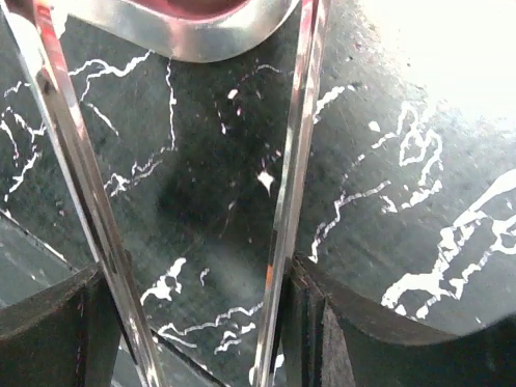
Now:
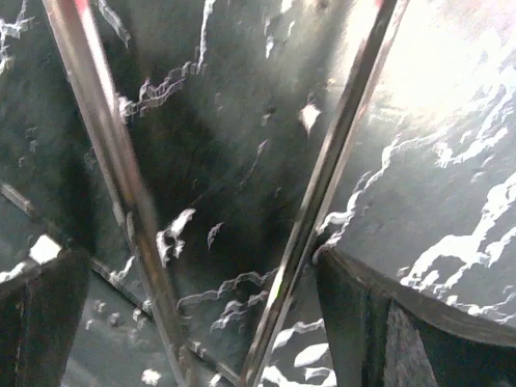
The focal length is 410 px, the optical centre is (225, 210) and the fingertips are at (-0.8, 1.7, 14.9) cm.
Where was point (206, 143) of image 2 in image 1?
[187, 206]
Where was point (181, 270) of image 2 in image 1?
[182, 307]
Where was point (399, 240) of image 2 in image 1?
[363, 279]
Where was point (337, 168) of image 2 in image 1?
[292, 213]
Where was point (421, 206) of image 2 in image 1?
[378, 250]
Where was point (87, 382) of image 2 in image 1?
out of view
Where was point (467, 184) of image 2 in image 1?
[416, 229]
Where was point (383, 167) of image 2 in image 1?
[336, 218]
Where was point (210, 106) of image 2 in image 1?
[185, 178]
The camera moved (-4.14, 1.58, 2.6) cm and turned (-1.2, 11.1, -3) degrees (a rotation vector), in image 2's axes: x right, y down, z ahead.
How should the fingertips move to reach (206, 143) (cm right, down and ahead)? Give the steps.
Match in image 1: (187, 206)
Lens distortion: small
Corrected for the turn = (187, 206) rotated by (1.2, -11.1, 3) degrees = (105, 193)
Parallax in x = 105 - 206 = -101 px
Pixels from centre = 105 - 225 = -120 px
Depth = (focal length * move right - pixels from centre * move ahead) / parallax = (410 * (-4.14) - (-120) * 2.6) / (-101) = (-1697.4 - (-312)) / (-101) = -1385.4 / (-101) = 13.7 cm
Right of the camera = (x - centre x) * depth / focal length = (206 - 225) * 13.7 / 410 = -0.6 cm
Down from the camera = (y - centre y) * depth / focal length = (143 - 210) * 13.7 / 410 = -2.2 cm
Offset = (right, down, depth) - fingertips = (-0.6, -2.2, 13.7) - (-0.8, 1.7, 14.9) = (0.2, -3.9, -1.2) cm
If I closed now, would that point be between the fingertips? no
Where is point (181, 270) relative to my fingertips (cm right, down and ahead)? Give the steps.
Match in image 1: (182, 307)
Lens distortion: small
Corrected for the turn = (182, 307) rotated by (1.2, -11.1, 3) degrees = (94, 297)
Parallax in x = 94 - 181 = -87 px
Pixels from centre = 94 - 225 = -131 px
Depth = (focal length * move right - pixels from centre * move ahead) / parallax = (410 * (-4.14) - (-131) * 2.6) / (-87) = (-1697.4 - (-340.6)) / (-87) = -1356.8 / (-87) = 15.6 cm
Right of the camera = (x - centre x) * depth / focal length = (181 - 225) * 15.6 / 410 = -1.7 cm
Down from the camera = (y - centre y) * depth / focal length = (270 - 210) * 15.6 / 410 = 2.3 cm
Offset = (right, down, depth) - fingertips = (-1.7, 2.3, 15.6) - (-0.8, 1.7, 14.9) = (-0.9, 0.6, 0.7) cm
If I closed now, would that point be between the fingertips? yes
